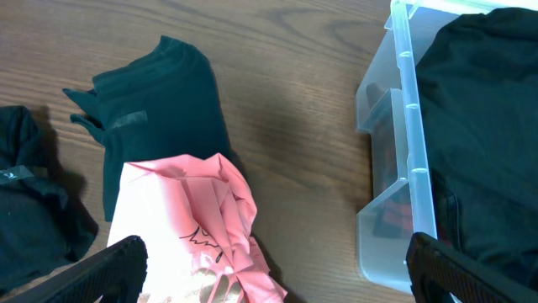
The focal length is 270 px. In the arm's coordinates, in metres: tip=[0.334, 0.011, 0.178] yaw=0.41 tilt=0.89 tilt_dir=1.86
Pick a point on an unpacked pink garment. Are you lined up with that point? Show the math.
Unpacked pink garment: at (186, 206)
Going straight down, the gripper lands at: (243, 264)
Error right in the picture ≈ -0.049 m
Error up in the picture ≈ 0.041 m
Picture right, in the arm's axes = (cos(yaw), sin(yaw)) = (cos(0.41), sin(0.41)) = (0.917, 0.399)
Picture up, in the arm's axes = (-sin(yaw), cos(yaw)) = (-0.399, 0.917)
Move = error right × picture right + error up × picture up = -0.049 × (0.917, 0.399) + 0.041 × (-0.399, 0.917) = (-0.061, 0.018) m
Target = tip + move = (0.334, 0.011) + (-0.061, 0.018) = (0.273, 0.029) m
Distance to move = √((-0.061)² + 0.018²) = 0.064 m
Lined up (within 0.02 m)? 0.064 ≥ 0.02, so no
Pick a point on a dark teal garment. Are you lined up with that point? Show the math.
Dark teal garment: at (150, 105)
Going straight down, the gripper lands at: (243, 264)
Error right in the picture ≈ -0.104 m
Error up in the picture ≈ 0.152 m
Picture right, in the arm's axes = (cos(yaw), sin(yaw)) = (cos(0.41), sin(0.41)) = (0.917, 0.399)
Picture up, in the arm's axes = (-sin(yaw), cos(yaw)) = (-0.399, 0.917)
Move = error right × picture right + error up × picture up = -0.104 × (0.917, 0.399) + 0.152 × (-0.399, 0.917) = (-0.156, 0.098) m
Target = tip + move = (0.334, 0.011) + (-0.156, 0.098) = (0.178, 0.109) m
Distance to move = √((-0.156)² + 0.098²) = 0.184 m
Lined up (within 0.02 m)? 0.184 ≥ 0.02, so no
